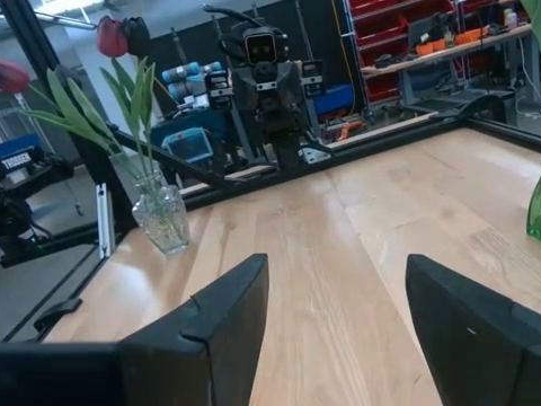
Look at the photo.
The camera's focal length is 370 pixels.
What depth would a depth sensor at the camera report for the spot at 47,60? I need it in m.
Answer:
0.664 m
What depth would a depth sensor at the camera report for the spot at 103,224? I need it in m.
Answer:
0.712 m
What depth would a depth sensor at the camera report for the spot at 338,164? I need it in m.
Answer:
0.739 m
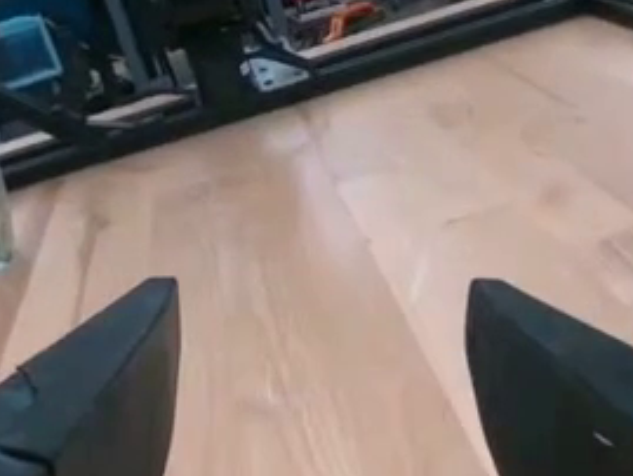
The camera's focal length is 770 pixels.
What depth would a depth sensor at the camera report for the spot at 250,60? I need it in m.
Answer:
0.778 m
What depth would a depth sensor at the camera report for the spot at 189,295? I need it in m.
Answer:
0.472 m
What depth would a depth sensor at the camera report for the spot at 95,60? I need it in m.
Answer:
2.723 m
